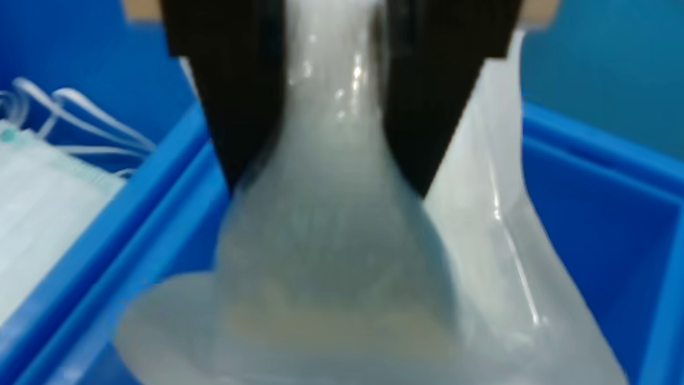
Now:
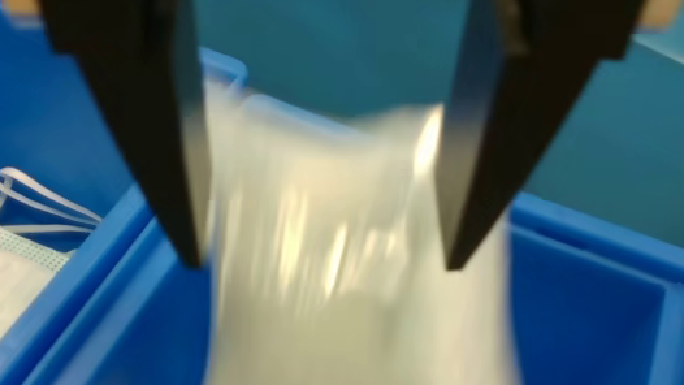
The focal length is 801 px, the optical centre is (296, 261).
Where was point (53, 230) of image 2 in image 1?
[102, 152]
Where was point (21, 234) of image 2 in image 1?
[71, 154]
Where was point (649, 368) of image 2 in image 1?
[665, 276]
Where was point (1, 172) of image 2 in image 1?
[56, 93]
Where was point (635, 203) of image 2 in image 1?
[650, 147]
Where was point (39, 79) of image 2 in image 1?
[99, 2]
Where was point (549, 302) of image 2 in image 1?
[574, 220]
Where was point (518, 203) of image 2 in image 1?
[551, 124]
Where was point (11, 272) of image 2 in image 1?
[63, 189]
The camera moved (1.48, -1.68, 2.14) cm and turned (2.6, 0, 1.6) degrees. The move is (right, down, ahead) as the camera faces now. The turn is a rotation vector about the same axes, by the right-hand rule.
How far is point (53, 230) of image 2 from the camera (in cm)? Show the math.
Same point in image 1: (102, 152)
Lens distortion: small
Without the rotation = (102, 152) rotated by (-2.6, 0, -1.6) degrees = (101, 194)
Parallax in x = 101 − 53 = 48 px
Pixels from centre = 101 − 296 = -195 px
Depth = (focal length × move right − pixels from centre × move ahead) ÷ parallax = (801 × 1.48 − (-195) × 2.14) ÷ 48 = (1185.48 − (-417.3)) ÷ 48 = 1602.78 ÷ 48 = 33.4 cm
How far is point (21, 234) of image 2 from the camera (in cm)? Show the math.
Same point in image 1: (71, 154)
Lens distortion: small
Without the rotation = (71, 154) rotated by (-2.6, 0, -1.6) degrees = (70, 197)
Parallax in x = 70 − 21 = 49 px
Pixels from centre = 70 − 296 = -226 px
Depth = (focal length × move right − pixels from centre × move ahead) ÷ parallax = (801 × 1.48 − (-226) × 2.14) ÷ 49 = (1185.48 − (-483.64)) ÷ 49 = 1669.12 ÷ 49 = 34.1 cm
